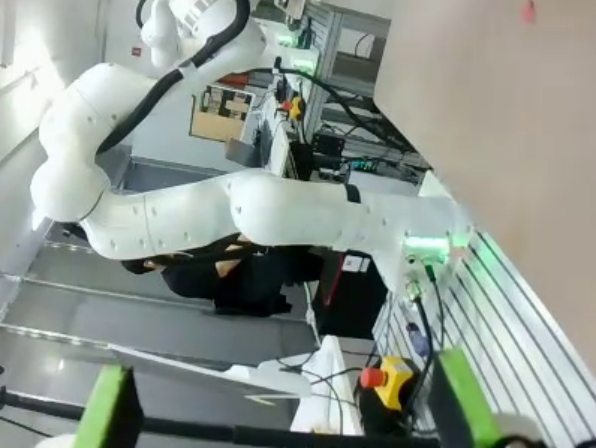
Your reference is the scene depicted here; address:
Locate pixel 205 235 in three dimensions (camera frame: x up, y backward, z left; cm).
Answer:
(-2.0, -86.1, 14.9)

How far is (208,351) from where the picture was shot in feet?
12.86

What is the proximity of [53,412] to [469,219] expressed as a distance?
2.304 ft

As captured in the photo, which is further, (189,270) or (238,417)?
(238,417)

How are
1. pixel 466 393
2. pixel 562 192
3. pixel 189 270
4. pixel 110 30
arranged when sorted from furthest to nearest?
1. pixel 110 30
2. pixel 189 270
3. pixel 562 192
4. pixel 466 393

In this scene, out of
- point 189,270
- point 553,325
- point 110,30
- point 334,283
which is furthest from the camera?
point 110,30

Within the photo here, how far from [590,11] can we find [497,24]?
18.4cm

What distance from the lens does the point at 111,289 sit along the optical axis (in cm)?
411.5

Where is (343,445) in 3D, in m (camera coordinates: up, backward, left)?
(-0.275, -0.630, -0.060)

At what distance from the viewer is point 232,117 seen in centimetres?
323.3

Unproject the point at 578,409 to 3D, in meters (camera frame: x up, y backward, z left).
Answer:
(-0.218, -0.554, -0.336)

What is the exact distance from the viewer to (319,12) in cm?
232.3

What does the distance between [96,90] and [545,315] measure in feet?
2.42

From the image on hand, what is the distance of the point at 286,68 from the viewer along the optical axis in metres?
2.28

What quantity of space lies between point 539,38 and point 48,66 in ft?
14.00

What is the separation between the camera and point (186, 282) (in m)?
2.83

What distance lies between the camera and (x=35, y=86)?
3686 mm

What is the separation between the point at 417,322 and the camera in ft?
3.29

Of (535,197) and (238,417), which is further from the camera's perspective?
(238,417)

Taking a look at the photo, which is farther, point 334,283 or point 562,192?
point 334,283

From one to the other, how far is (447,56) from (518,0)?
19.1cm

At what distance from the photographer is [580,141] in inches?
17.44

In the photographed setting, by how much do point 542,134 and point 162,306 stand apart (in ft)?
12.93
